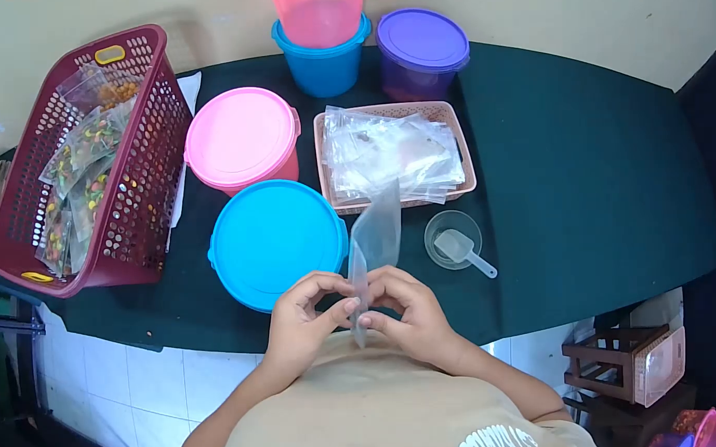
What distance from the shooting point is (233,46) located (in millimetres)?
794

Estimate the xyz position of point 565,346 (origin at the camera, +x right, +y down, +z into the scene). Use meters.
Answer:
(1.095, 0.627, 1.311)

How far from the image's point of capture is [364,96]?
87.7cm

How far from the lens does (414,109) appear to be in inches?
27.92

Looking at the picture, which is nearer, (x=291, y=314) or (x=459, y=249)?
(x=291, y=314)

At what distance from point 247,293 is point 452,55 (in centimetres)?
62.9

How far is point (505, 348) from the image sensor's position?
1.35 m

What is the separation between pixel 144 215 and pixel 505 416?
653mm

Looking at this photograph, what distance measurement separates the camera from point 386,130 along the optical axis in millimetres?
702

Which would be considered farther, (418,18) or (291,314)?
(418,18)

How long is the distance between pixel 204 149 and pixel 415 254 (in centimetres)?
52.7

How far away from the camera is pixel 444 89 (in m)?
0.71

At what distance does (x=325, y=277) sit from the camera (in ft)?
1.07

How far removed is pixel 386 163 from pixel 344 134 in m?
0.11

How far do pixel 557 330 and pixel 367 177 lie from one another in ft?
4.50

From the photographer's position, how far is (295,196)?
1.622ft

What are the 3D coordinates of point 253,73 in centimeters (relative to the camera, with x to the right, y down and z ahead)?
(-33.4, -49.4, 92.0)

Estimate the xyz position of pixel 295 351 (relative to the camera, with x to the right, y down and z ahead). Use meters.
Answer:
(-0.062, 0.130, 0.299)

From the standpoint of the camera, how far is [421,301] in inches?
12.41

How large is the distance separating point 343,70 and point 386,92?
0.12 metres
